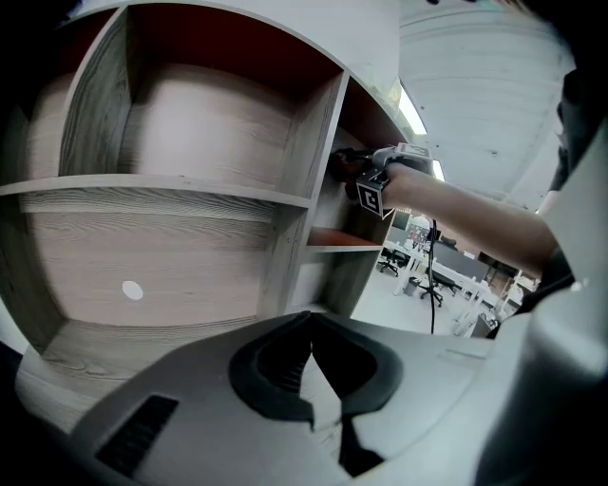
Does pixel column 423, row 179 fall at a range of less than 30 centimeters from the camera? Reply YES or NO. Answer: YES
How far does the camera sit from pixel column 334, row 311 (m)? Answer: about 0.484 meters
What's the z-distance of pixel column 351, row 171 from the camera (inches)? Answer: about 10.2 inches
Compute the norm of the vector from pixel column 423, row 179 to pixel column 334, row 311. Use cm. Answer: about 47.4 centimeters
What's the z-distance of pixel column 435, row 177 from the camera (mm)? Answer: about 187 millimeters
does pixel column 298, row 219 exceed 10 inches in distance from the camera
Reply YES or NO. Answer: NO
